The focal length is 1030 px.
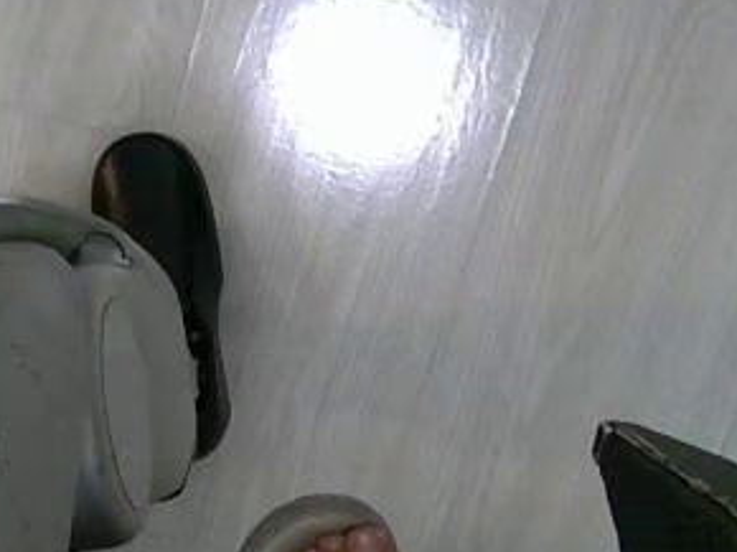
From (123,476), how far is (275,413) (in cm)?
34.9

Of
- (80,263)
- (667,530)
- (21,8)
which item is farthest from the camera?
(21,8)

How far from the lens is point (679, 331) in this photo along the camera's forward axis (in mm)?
695

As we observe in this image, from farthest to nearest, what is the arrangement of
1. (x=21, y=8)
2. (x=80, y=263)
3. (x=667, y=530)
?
(x=21, y=8), (x=80, y=263), (x=667, y=530)

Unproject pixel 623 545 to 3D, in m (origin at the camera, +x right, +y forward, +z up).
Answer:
(0.026, 0.111, -0.028)

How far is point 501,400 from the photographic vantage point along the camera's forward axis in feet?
2.262

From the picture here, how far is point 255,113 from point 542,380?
253 millimetres

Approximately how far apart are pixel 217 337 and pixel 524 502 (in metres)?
0.240

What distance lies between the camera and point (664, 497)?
0.331 feet

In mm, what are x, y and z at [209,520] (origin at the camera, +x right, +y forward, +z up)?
(-107, 679, -164)

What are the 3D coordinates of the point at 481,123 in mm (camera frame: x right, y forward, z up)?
(67, 659, 94)

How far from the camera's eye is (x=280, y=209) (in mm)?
652

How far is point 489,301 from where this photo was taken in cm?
67.8

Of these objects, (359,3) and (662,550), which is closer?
(662,550)

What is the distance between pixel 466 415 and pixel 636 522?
1.918ft

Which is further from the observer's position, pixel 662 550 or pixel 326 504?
pixel 326 504

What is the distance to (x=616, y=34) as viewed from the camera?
660 millimetres

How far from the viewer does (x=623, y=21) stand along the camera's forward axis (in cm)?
65.9

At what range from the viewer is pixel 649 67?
667 mm

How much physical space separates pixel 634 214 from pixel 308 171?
207 millimetres

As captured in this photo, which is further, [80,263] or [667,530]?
[80,263]

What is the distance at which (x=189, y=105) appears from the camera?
2.066 ft

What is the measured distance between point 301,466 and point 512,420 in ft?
0.464
